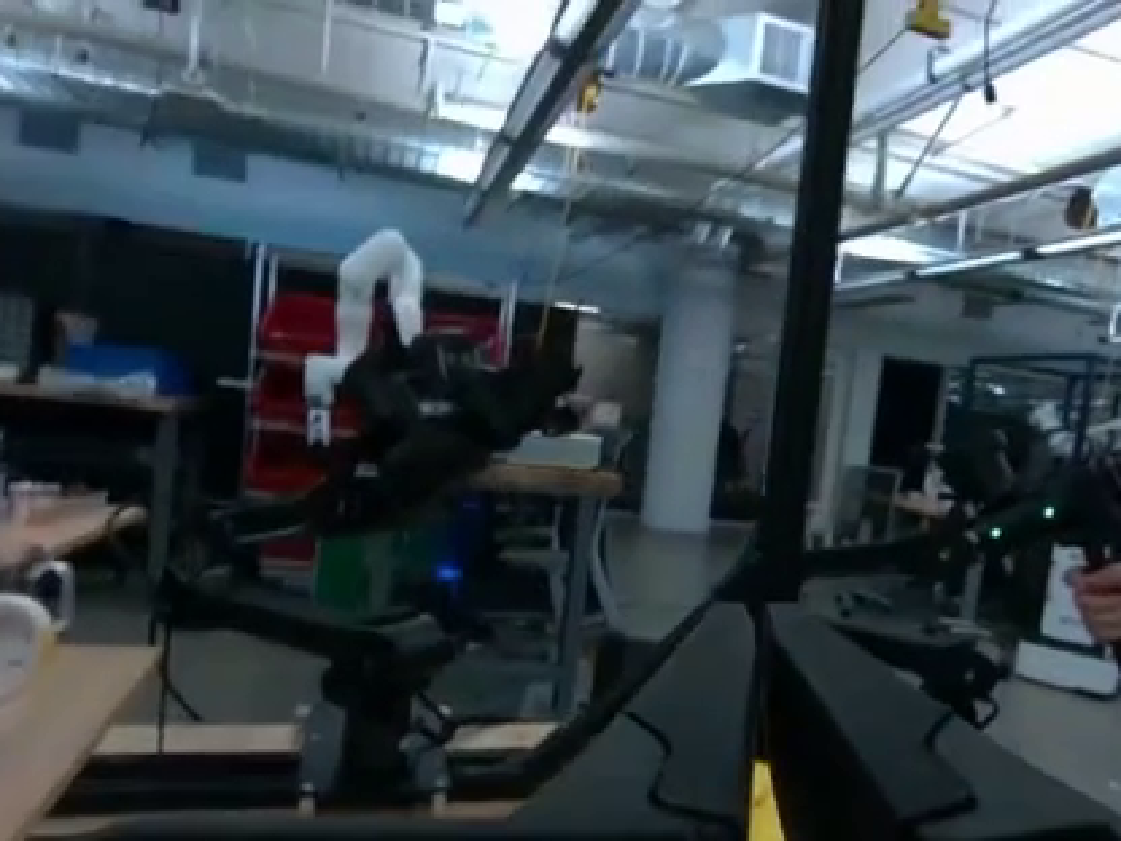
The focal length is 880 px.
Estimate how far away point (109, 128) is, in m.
4.43
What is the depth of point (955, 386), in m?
4.93
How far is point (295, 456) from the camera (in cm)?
409.8
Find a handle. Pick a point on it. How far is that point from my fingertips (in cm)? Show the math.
Where the fingertips would meet: at (766, 645), depth ≈ 11.0 cm
Handle: at (6, 610), depth ≈ 45.0 cm
Forward = object depth - fingertip depth = 45.0 - 11.0 = 34.0 cm
Right of the fingertips ≈ -36.4 cm
Down from the fingertips ≈ 4.2 cm
Distance = √(forward² + right² + down²) = √(34.0² + (-36.4)² + 4.2²) = 50.0 cm
